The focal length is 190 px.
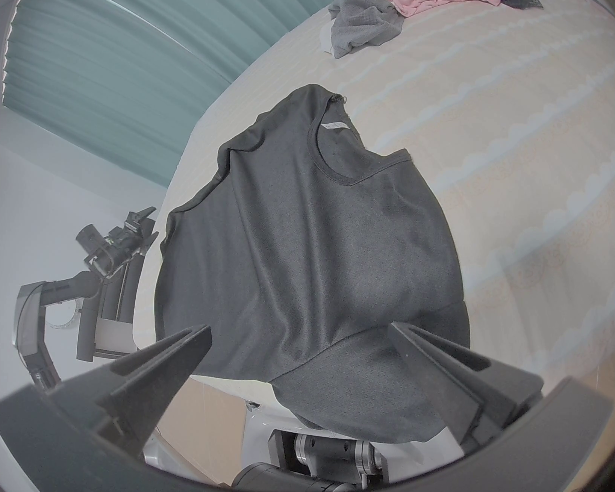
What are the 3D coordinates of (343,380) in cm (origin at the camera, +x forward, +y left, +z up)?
(13.5, -2.9, -10.5)

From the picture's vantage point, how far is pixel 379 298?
141 mm

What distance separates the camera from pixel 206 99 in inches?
49.73

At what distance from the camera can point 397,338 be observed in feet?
0.290

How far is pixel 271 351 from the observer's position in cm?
18.0

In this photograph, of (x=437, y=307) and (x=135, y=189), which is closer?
(x=437, y=307)

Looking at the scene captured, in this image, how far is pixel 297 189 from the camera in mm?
231

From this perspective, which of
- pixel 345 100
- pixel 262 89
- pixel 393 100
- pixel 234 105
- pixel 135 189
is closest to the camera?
pixel 393 100

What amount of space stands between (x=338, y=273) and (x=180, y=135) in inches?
87.36

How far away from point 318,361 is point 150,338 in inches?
22.18

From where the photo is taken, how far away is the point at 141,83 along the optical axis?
94.8cm

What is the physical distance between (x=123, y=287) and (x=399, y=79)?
2420 millimetres

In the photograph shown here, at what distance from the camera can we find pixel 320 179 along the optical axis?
0.214 m

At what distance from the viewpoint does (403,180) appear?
0.511 ft

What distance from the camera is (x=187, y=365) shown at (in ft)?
0.223

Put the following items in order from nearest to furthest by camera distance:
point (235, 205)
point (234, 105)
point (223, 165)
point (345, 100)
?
1. point (345, 100)
2. point (235, 205)
3. point (223, 165)
4. point (234, 105)

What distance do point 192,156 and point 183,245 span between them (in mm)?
550

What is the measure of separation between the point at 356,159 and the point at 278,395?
25.1 cm

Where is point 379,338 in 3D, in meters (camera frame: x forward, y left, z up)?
(0.132, -0.052, -0.067)

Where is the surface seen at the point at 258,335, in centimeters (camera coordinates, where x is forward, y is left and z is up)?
(19.6, 5.2, -9.7)

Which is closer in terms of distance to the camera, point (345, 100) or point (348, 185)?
point (348, 185)

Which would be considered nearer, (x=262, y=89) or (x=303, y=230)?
(x=303, y=230)

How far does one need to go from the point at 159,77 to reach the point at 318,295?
2.005 m
